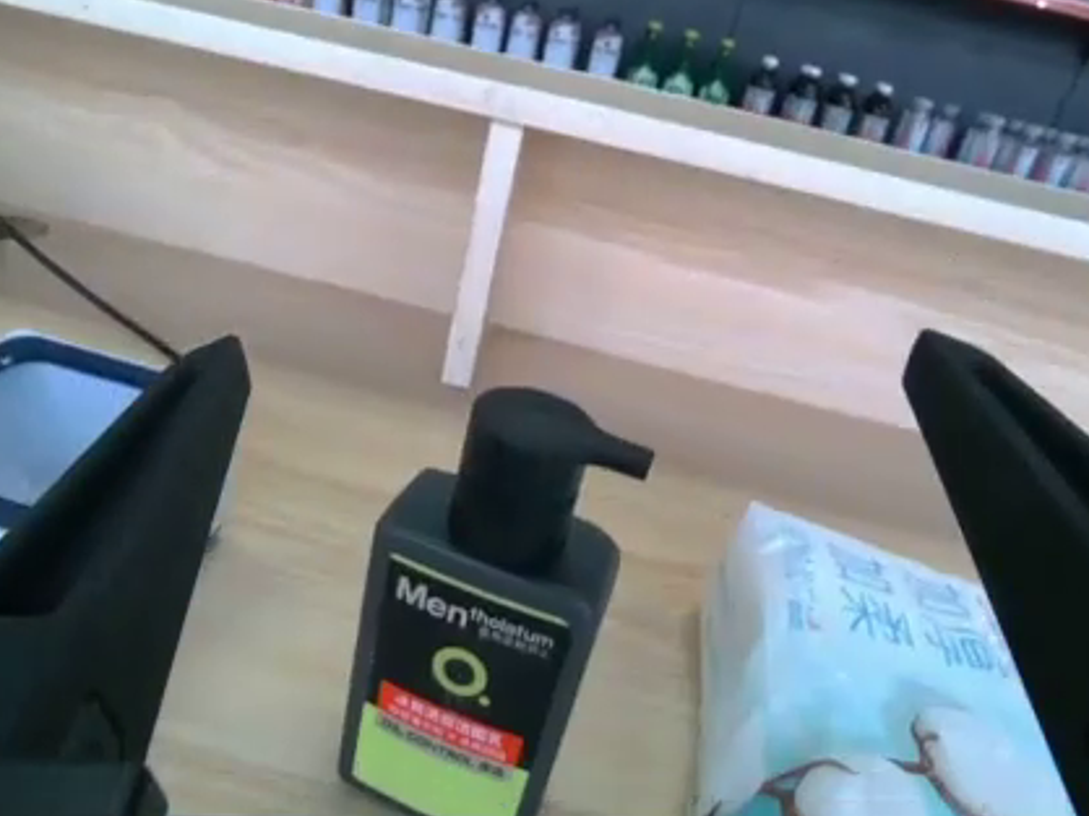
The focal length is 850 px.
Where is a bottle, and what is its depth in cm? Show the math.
Position in the image: (491, 567)
Opposite edges: (368, 566), (593, 641)
Size in the image = √((593 - 368)² + (641 - 566)²) = 237 px
Actual size ≈ 5.8 cm
Distance from the camera = focal length × actual size / size in the image = 850 × 5.8 / 237 = 20.8 cm
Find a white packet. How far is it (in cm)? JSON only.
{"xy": [868, 723], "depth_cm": 23.4}
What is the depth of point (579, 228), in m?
0.537
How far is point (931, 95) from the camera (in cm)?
187.3
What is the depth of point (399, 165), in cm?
54.4
